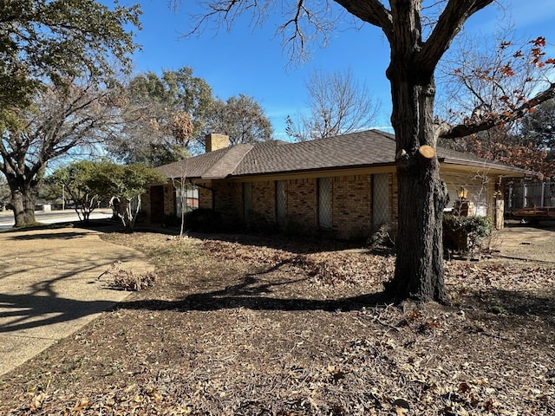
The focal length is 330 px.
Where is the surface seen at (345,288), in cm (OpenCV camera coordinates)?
(112, 132, 538)

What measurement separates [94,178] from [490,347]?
13.3 metres

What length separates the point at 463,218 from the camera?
7.67 meters

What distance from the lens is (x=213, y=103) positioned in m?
30.2

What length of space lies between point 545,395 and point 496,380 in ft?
0.99

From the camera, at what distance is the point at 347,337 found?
350 centimetres

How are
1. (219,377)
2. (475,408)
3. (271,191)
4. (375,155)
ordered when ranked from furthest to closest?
1. (271,191)
2. (375,155)
3. (219,377)
4. (475,408)

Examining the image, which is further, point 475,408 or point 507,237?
point 507,237

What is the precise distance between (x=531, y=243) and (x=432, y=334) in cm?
853

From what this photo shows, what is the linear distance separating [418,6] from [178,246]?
8597mm

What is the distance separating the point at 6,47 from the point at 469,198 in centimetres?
1334

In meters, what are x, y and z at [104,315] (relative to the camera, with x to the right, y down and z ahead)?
(-2.39, 1.48, 4.51)

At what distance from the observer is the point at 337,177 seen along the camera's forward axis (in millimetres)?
10844

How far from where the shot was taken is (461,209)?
32.9 ft

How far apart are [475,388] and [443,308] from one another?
5.35 ft

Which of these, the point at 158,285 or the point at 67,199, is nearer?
the point at 158,285

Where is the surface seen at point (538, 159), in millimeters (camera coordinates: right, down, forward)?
(12997, -2400, 16281)

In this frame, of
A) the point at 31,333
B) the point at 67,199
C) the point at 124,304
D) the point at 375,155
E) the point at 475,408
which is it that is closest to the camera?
the point at 475,408

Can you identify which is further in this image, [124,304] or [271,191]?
[271,191]

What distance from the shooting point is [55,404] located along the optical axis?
2520 millimetres

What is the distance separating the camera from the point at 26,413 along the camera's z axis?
2.42 m

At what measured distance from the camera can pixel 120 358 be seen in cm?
325

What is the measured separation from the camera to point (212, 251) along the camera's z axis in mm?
9109
